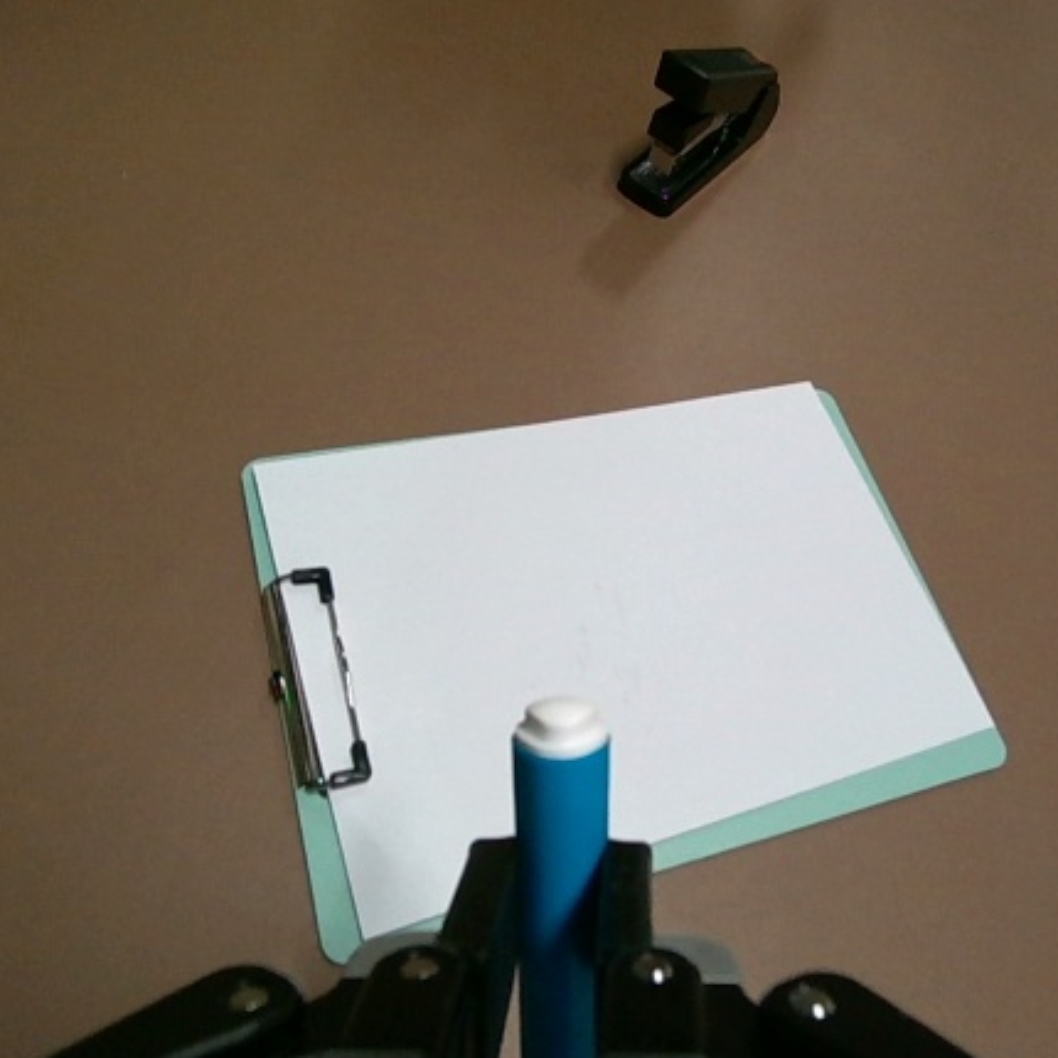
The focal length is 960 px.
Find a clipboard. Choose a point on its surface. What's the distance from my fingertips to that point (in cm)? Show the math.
Where the fingertips would meet: at (565, 904), depth: about 16.4 cm
Clipboard: at (697, 567), depth: about 45.4 cm
Ahead = object depth - fingertip depth = 45.4 - 16.4 = 29.0 cm
Right of the fingertips: about 4.4 cm
Down from the fingertips: about -5.5 cm
Total distance = sqrt(ahead^2 + right^2 + down^2) = sqrt(29.0^2 + 4.4^2 + (-5.5)^2) = 29.8 cm
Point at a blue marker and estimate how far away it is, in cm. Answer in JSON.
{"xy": [559, 739], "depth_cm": 14.4}
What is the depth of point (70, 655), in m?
0.371
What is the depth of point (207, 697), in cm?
37.5
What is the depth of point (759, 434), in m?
0.505
